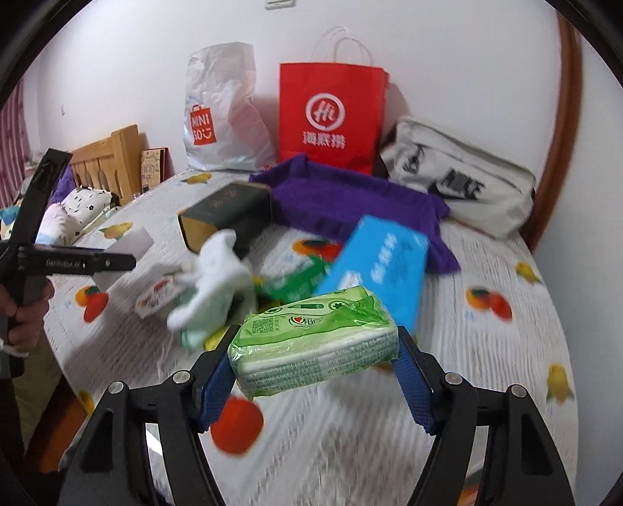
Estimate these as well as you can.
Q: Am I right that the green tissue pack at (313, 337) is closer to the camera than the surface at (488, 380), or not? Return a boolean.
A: True
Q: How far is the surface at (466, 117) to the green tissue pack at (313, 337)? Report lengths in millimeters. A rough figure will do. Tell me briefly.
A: Best guess: 643 mm.
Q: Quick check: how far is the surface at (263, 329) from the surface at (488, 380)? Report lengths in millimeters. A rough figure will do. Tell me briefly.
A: My estimate is 237 mm.
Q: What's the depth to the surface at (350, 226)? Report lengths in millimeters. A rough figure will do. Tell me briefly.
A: Looks like 328 mm.
